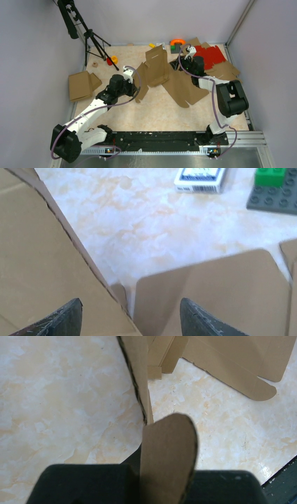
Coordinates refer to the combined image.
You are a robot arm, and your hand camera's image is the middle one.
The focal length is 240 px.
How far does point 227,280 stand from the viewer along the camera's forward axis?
0.28m

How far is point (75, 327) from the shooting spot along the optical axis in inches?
4.89

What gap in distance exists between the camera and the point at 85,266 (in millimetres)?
198

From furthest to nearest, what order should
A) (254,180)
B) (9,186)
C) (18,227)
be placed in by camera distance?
(254,180) → (18,227) → (9,186)

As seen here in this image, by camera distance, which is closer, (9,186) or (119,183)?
(9,186)

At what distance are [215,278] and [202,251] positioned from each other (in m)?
0.04

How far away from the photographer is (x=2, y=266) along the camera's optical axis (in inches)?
7.82

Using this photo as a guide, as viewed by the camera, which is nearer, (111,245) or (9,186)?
(9,186)

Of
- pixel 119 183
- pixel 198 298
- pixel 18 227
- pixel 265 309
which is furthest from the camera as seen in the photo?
pixel 119 183

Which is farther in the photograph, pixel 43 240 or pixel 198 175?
pixel 198 175

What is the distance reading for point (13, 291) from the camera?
0.22m

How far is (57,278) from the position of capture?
0.688ft

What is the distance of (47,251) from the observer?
7.35 inches

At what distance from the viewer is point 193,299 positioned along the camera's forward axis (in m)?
0.28

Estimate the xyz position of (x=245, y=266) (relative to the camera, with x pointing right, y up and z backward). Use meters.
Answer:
(0.109, -0.017, -0.276)

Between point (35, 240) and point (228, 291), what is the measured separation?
0.20 metres

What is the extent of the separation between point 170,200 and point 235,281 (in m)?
0.16

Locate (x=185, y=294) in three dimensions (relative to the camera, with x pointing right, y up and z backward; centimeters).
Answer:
(4.2, -5.1, -28.4)

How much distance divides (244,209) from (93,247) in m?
0.22

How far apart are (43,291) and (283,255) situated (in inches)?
10.03

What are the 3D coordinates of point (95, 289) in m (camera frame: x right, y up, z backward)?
(-0.049, -0.034, -0.219)

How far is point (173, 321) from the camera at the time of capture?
272 mm

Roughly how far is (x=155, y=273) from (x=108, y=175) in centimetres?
22.9
